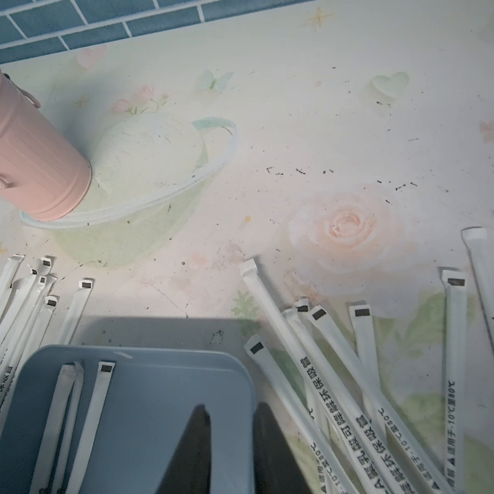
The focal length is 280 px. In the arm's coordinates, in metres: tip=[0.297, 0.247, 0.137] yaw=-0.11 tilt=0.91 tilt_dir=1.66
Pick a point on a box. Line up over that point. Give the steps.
Box: pixel (171, 412)
Spot straight below the gripper: (267, 401)
Offset right in the image ≈ -0.076 m
Offset up in the image ≈ -0.008 m
Image right, in the arm's axes = (cos(yaw), sin(yaw)) = (cos(-0.11), sin(-0.11)) = (0.994, -0.110)
Image up, in the arm's axes = (-sin(yaw), cos(yaw)) = (0.110, 0.994)
Move = offset right × image right + offset up × image up = -0.076 × (0.994, -0.110) + (-0.008) × (0.110, 0.994) = (-0.076, 0.000) m
Goal = tip + move = (0.297, 0.247) + (-0.076, 0.000) = (0.221, 0.247) m
Distance to move = √((-0.076)² + 0.000²) = 0.076 m
Lined up to begin with (within 0.02 m)? 0.076 ≥ 0.02, so no
